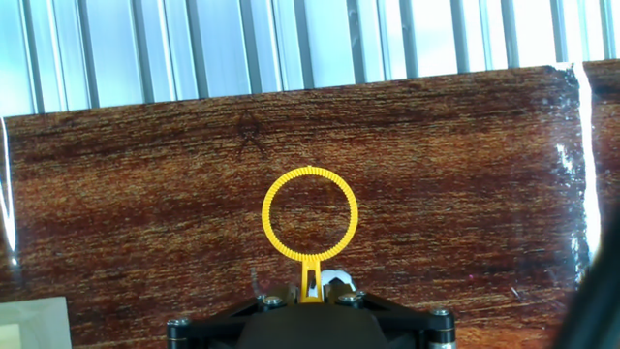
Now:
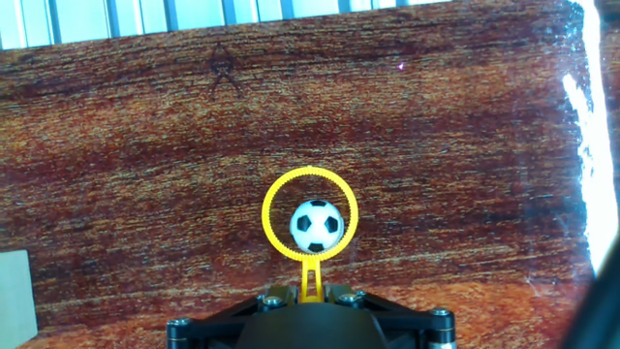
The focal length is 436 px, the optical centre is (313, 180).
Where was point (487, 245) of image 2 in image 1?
[485, 294]
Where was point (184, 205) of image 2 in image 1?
[211, 256]
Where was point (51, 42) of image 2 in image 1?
[90, 106]
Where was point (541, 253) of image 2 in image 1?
[532, 301]
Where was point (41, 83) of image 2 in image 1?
[80, 144]
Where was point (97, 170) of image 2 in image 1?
[131, 224]
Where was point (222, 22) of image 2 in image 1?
[249, 92]
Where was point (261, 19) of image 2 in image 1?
[284, 89]
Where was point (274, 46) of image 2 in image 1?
[296, 112]
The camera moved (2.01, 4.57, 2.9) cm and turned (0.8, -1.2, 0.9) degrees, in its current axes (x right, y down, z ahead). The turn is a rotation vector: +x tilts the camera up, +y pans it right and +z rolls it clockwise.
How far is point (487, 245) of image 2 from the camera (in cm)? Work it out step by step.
In image 1: (485, 294)
Lens distortion: small
With the camera's turn undone = (485, 294) rotated by (-0.8, 1.2, -0.9) degrees = (498, 299)
Shift in y = 299 - 245 = 54 px
Pixels from centre = 299 - 180 = 119 px
Depth = (focal length · move down - pixels from centre · move ahead) / shift = (436 · 4.57 - 119 · 2.9) / 54 = (1992.52 - 345.1) / 54 = 1647.42 / 54 = 30.5 cm
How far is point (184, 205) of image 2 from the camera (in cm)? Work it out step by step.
In image 1: (211, 256)
Lens distortion: small
With the camera's turn undone = (211, 256) rotated by (-0.8, 1.2, -0.9) degrees = (222, 263)
Shift in y = 263 - 205 = 58 px
Pixels from centre = 263 - 180 = 83 px
Depth = (focal length · move down - pixels from centre · move ahead) / shift = (436 · 4.57 - 83 · 2.9) / 58 = (1992.52 - 240.7) / 58 = 1751.82 / 58 = 30.2 cm
